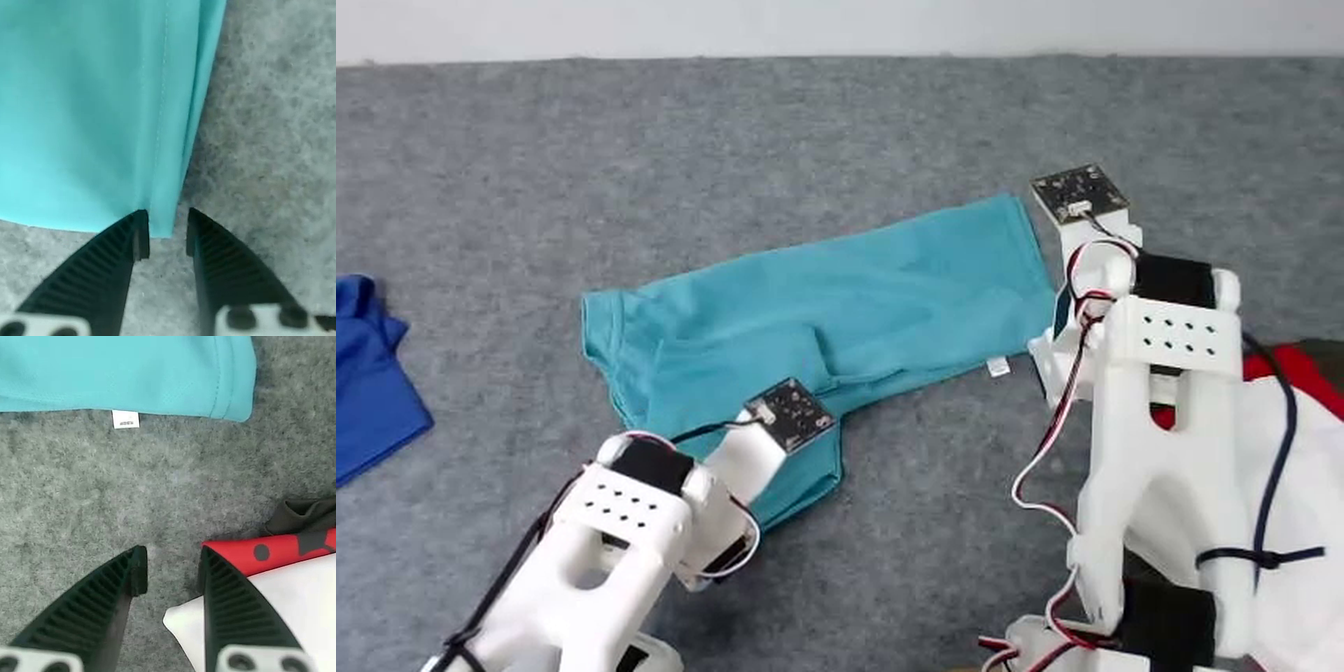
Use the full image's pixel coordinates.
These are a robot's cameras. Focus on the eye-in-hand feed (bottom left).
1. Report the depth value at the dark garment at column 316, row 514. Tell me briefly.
About 7.2 inches from the camera.
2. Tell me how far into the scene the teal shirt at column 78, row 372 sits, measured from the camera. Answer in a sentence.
That's 5.7 inches.
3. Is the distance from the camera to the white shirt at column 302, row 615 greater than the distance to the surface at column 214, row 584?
Yes.
